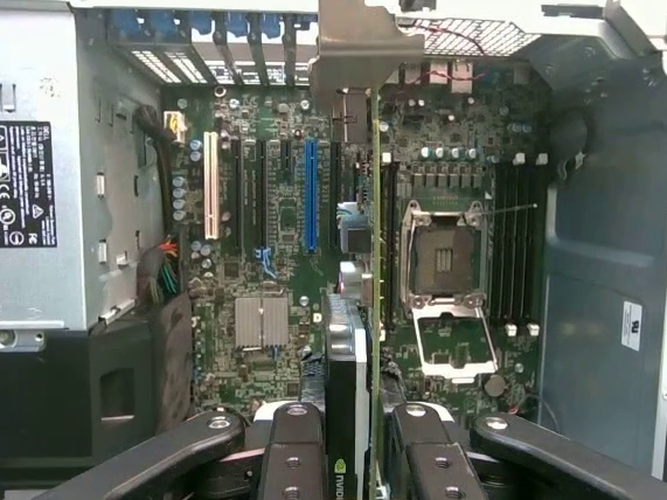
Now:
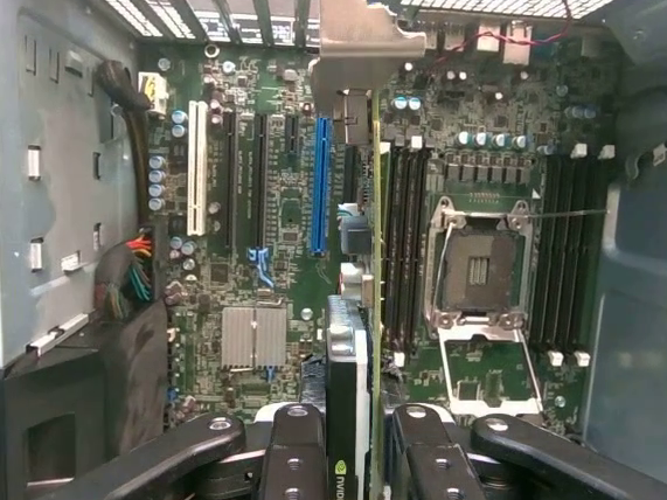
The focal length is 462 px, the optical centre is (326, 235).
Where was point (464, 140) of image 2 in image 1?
[425, 154]
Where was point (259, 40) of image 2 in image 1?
[258, 81]
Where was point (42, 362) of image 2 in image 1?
[109, 329]
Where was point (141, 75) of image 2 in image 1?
[166, 113]
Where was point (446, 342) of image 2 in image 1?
[419, 320]
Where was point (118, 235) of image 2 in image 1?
[151, 240]
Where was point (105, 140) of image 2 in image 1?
[141, 166]
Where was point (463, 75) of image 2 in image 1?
[421, 102]
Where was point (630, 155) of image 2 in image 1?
[560, 161]
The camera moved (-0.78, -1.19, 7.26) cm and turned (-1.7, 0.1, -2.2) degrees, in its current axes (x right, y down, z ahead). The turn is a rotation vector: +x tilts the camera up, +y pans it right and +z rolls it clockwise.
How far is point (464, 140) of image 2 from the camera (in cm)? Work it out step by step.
Same point in image 1: (425, 154)
Lens distortion: small
With the camera's turn undone = (425, 154) rotated by (1.7, -0.1, 2.2) degrees = (428, 144)
Shift in x = 428 - 464 = -36 px
Pixels from centre = 428 - 326 = 102 px
Depth = (focal length · move right - pixels from centre · move ahead) / shift = (462 · (-0.78) - 102 · 7.26) / (-36) = (-360.36 - 740.52) / (-36) = -1100.88 / (-36) = 30.6 cm
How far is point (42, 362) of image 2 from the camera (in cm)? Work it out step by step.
Same point in image 1: (109, 329)
Lens distortion: small
With the camera's turn undone = (109, 329) rotated by (1.7, -0.1, 2.2) degrees = (106, 307)
Shift in x = 106 - 42 = 64 px
Pixels from centre = 106 - 326 = -220 px
Depth = (focal length · move right - pixels from centre · move ahead) / shift = (462 · (-0.78) - (-220) · 7.26) / 64 = (-360.36 - (-1597.2)) / 64 = 1236.84 / 64 = 19.3 cm
